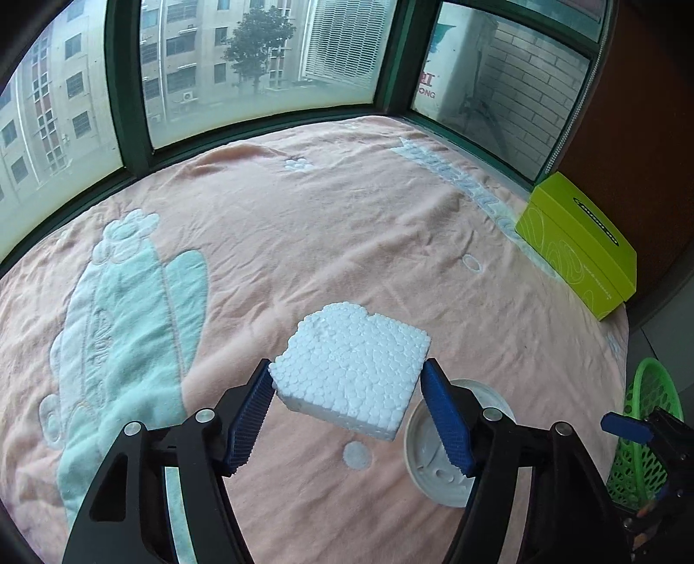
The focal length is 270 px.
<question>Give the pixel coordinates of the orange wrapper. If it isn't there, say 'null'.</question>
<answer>null</answer>
<question>Distance of the spot at x=516, y=374 from the lens?</question>
<answer>8.1in</answer>
<question>From the camera, how far is the pink quilted blanket @ x=303, y=243? If it isn't there, say 'null'.</question>
<answer>10.2in</answer>
<question>Where in the image do you see a white beaded styrofoam block, and how far from the camera (in inches)? If it isn't there, say 'null'.</question>
<answer>x=352, y=368, 4.4in</answer>
<question>Work out how far the spot at x=466, y=353 is from the camera's viewpoint.</question>
<answer>8.4in</answer>
